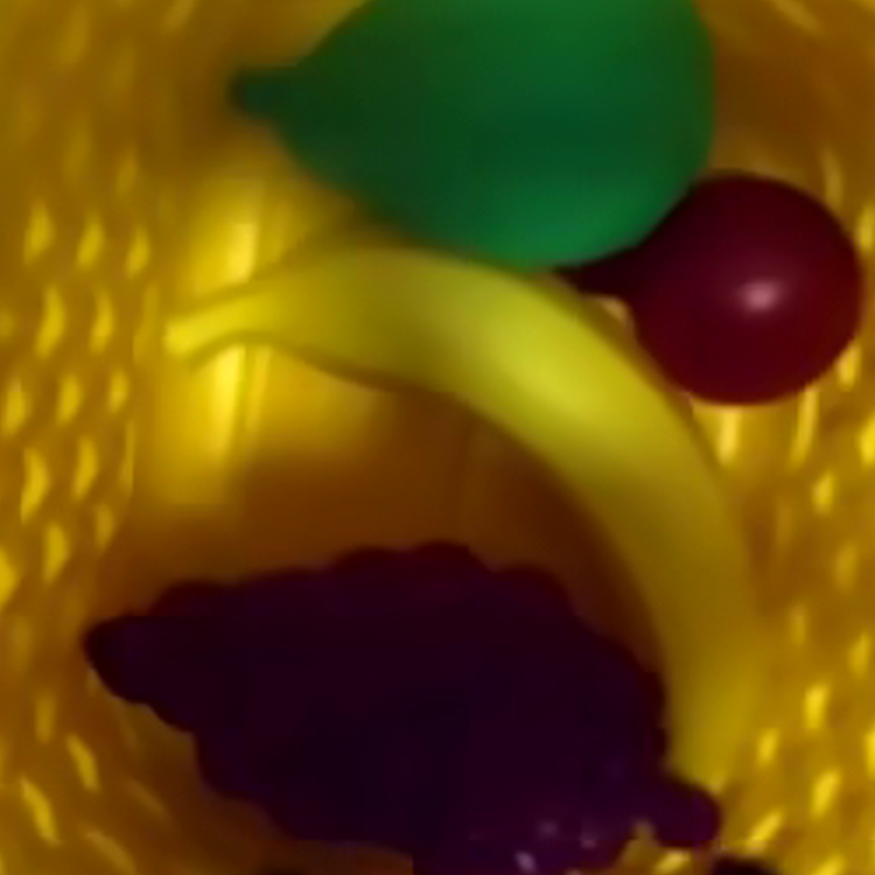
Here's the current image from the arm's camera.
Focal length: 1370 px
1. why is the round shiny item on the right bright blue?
It isn't blue, it's dark red.
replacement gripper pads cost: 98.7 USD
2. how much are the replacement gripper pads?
The replacement gripper pads cost 98.7 USD.
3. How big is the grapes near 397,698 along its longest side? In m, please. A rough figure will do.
Around 0.12 metres.
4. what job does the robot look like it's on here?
Probably picking or placing toy fruit in a yellow basket, though no motion is visible.
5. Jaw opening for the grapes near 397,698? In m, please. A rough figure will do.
Around 0.06 metres.
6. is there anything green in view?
yes, near the top
